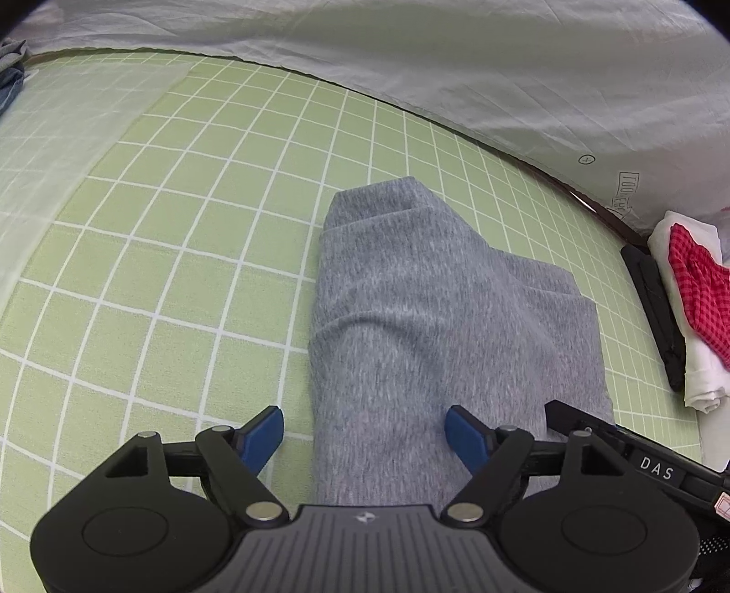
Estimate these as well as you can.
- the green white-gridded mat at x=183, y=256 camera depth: 0.182 meters.
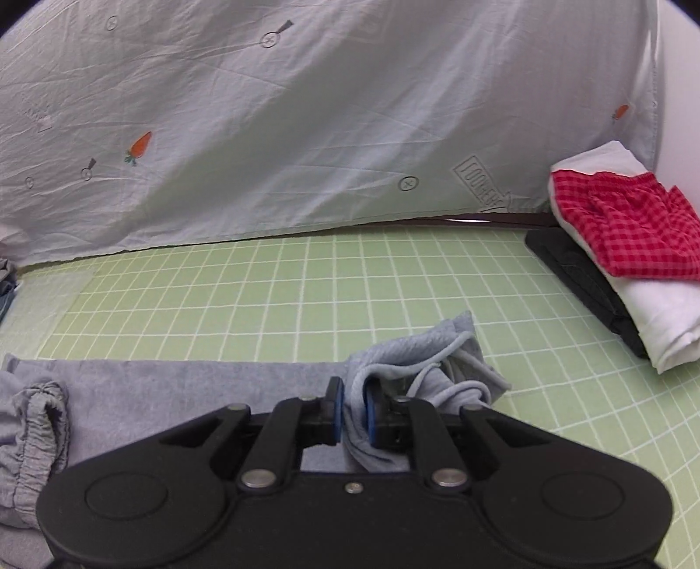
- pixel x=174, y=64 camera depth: 0.334 meters.
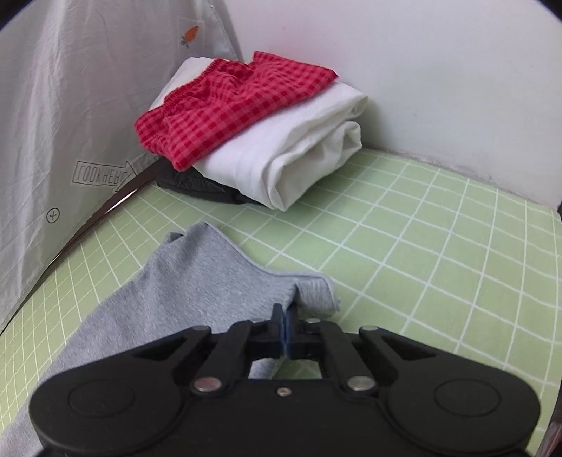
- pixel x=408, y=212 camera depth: 0.228 meters.
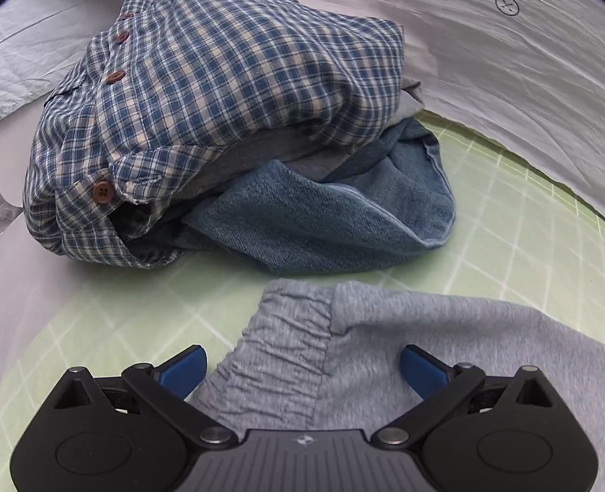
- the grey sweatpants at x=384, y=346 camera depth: 0.134 meters.
